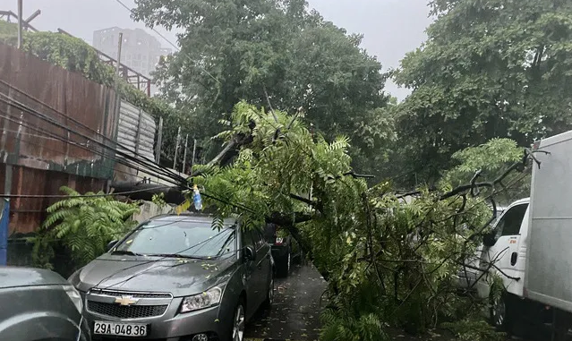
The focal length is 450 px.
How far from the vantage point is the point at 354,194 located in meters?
5.02

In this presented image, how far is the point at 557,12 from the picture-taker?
12785 millimetres

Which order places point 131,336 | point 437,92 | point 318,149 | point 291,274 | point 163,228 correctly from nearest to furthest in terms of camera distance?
point 131,336
point 318,149
point 163,228
point 291,274
point 437,92

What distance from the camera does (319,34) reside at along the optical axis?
13.4 m

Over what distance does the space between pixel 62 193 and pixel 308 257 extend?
157 inches

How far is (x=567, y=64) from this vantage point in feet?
40.1

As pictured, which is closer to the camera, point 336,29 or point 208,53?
point 208,53

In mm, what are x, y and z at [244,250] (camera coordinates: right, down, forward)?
(-519, 1004, 5622)

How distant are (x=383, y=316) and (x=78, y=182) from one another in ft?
17.7

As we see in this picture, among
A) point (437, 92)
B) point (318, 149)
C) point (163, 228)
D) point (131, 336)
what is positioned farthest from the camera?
point (437, 92)

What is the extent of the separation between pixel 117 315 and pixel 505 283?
16.3 ft

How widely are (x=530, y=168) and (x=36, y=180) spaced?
7.10 metres

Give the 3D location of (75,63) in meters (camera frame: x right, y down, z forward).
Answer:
(-4.96, -2.53, 10.51)

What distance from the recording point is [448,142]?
15046 millimetres

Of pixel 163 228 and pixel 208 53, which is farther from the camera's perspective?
pixel 208 53

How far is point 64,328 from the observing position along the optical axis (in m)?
2.61

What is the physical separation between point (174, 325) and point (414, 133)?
1307 cm

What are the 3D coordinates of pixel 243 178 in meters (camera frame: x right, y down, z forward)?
(-0.50, 0.10, 5.31)

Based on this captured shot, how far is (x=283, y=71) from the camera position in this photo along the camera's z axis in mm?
12063

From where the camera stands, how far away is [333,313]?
5316 millimetres

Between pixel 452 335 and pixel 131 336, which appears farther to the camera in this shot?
pixel 452 335

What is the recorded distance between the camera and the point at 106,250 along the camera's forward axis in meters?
6.77

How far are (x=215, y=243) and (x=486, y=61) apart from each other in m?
11.4
